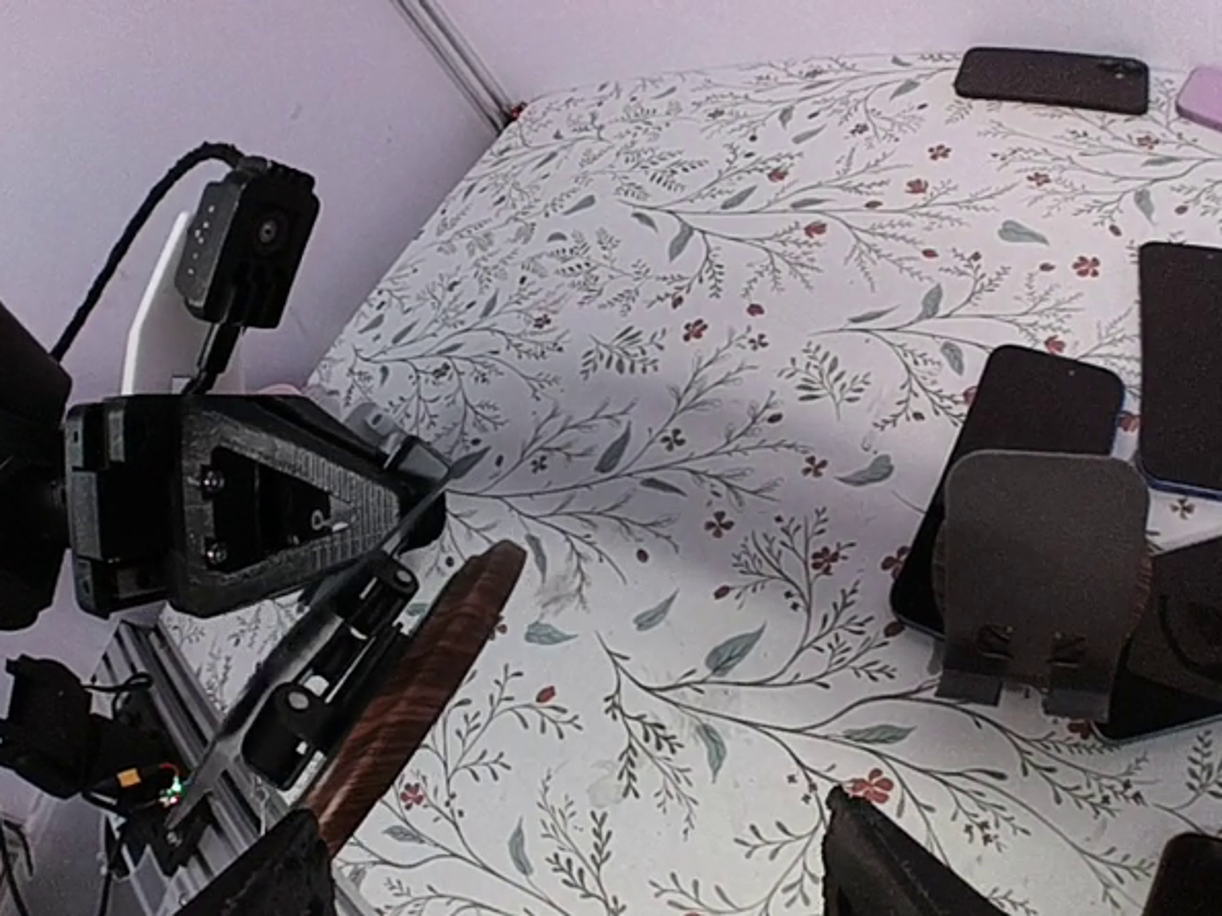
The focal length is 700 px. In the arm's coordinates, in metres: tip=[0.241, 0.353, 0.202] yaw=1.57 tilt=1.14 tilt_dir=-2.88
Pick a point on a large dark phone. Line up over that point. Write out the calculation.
Large dark phone: at (1042, 401)
Spot straight below the gripper: (827, 876)
Error right in the picture ≈ 0.142 m
Error up in the picture ≈ 0.170 m
Picture right, in the arm's axes = (cos(yaw), sin(yaw)) = (cos(1.57), sin(1.57)) = (0.001, 1.000)
Picture up, in the arm's axes = (-sin(yaw), cos(yaw)) = (-1.000, 0.001)
Move = error right × picture right + error up × picture up = 0.142 × (0.001, 1.000) + 0.170 × (-1.000, 0.001) = (-0.170, 0.142) m
Target = tip + move = (0.241, 0.353) + (-0.170, 0.142) = (0.071, 0.495) m
Length of the move = √((-0.170)² + 0.142²) = 0.222 m
Lined up to begin with (within 0.02 m)? 0.222 ≥ 0.02, so no
